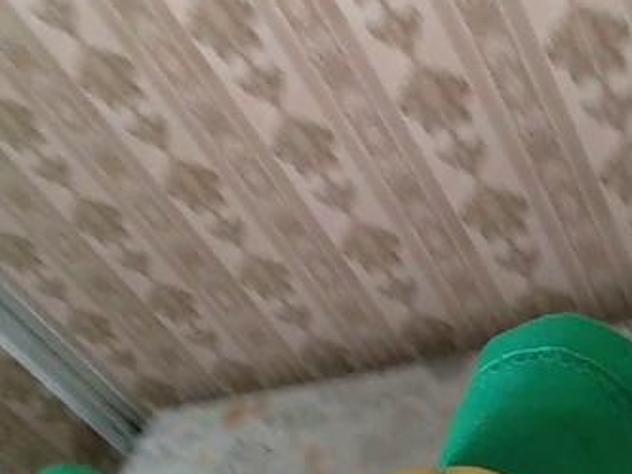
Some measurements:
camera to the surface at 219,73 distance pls Around 0.70 m.
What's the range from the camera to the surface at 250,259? Around 0.84 m.
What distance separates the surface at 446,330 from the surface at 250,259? Around 0.23 m.
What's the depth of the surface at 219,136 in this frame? Around 0.74 m.
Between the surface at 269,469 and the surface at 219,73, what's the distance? Around 0.44 m.
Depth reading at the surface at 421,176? Around 0.70 m.
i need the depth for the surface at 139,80 Around 0.73 m.
